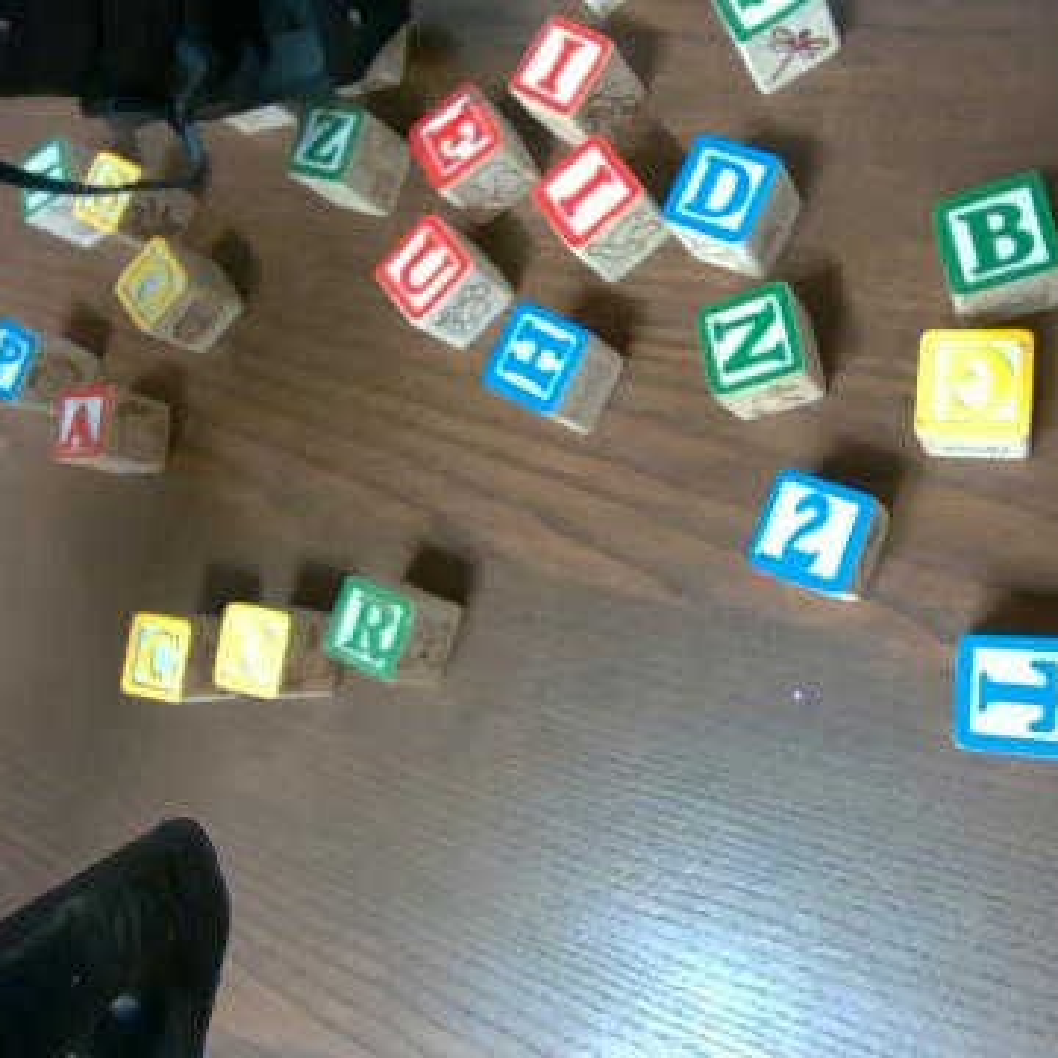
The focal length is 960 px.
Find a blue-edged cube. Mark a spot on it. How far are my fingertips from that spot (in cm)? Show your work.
Where the fingertips would meet: at (670, 874), depth ≈ 9.5 cm
Blue-edged cube: at (1018, 671), depth ≈ 24.6 cm
Ahead = object depth - fingertip depth = 24.6 - 9.5 = 15.1 cm
Right of the fingertips ≈ 8.9 cm
Down from the fingertips ≈ 0.3 cm
Total distance = sqrt(ahead^2 + right^2 + down^2) = sqrt(15.1^2 + 8.9^2 + 0.3^2) = 17.5 cm
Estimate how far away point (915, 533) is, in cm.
29.0
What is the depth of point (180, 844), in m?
0.089
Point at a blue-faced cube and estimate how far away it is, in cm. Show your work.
Position in the image: (553, 368)
Edge pixels: (500, 340), (610, 395)
Apparent size = sqrt((610 - 500)^2 + (395 - 340)^2) = 123 px
True size ≈ 4.1 cm
Distance from the camera = focal length * true size / apparent size = 960 * 4.1 / 123 = 32.0 cm
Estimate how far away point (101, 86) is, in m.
0.266
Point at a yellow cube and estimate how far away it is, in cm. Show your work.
Position in the image: (980, 362)
Edge pixels: (974, 330), (974, 456)
Apparent size = 456 - 330 = 126 px
True size ≈ 3.5 cm
Distance from the camera = focal length * true size / apparent size = 960 * 3.5 / 126 = 26.7 cm
